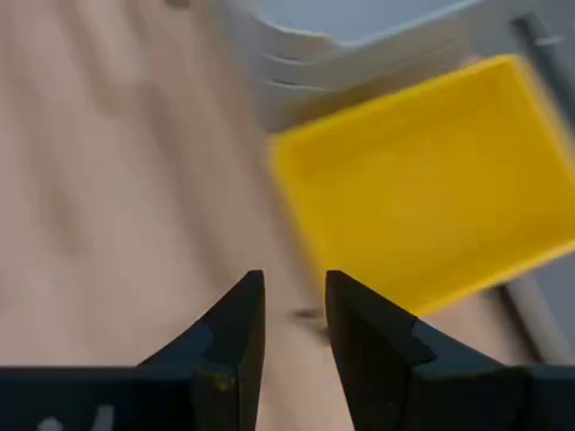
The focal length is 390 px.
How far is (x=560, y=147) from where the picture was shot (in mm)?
245

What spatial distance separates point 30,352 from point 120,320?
0.304 feet

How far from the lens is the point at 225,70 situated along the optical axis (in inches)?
17.74

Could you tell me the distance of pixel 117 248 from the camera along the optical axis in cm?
39.8

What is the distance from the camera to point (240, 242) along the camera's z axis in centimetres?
41.7

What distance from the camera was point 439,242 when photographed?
0.913ft

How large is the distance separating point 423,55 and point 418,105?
0.033 m

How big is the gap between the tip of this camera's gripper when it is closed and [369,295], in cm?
2.5

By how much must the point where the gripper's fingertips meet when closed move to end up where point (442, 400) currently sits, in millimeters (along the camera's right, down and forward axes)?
(17, 5, -57)

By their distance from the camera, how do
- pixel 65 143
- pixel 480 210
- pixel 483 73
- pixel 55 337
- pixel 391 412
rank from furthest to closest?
pixel 65 143 > pixel 55 337 > pixel 480 210 > pixel 483 73 > pixel 391 412

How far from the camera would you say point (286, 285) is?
16.33 inches

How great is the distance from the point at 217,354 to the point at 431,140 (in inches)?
10.76

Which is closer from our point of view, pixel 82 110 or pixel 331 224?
pixel 331 224

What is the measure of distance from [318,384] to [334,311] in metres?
0.338

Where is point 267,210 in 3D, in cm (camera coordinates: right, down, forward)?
(-2.2, -0.6, 42.7)

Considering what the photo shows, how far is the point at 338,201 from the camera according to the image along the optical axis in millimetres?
276

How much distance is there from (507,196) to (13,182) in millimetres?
464

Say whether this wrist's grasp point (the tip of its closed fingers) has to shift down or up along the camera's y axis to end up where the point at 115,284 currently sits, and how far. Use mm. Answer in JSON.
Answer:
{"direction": "down", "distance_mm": 52}

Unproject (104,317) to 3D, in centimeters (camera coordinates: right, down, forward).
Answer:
(-18.7, 10.5, 38.4)

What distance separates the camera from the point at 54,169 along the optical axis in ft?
1.332

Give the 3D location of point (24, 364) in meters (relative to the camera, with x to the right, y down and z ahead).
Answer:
(-0.262, 0.149, 0.366)

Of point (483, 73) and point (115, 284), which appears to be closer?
point (483, 73)

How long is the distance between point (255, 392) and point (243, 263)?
0.335 meters

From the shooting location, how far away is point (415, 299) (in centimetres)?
23.0

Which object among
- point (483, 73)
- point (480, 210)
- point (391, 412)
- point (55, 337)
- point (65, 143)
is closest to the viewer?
point (391, 412)

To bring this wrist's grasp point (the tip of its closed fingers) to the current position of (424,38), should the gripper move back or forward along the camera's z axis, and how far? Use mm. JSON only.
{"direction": "forward", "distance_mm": 107}

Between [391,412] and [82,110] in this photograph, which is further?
[82,110]
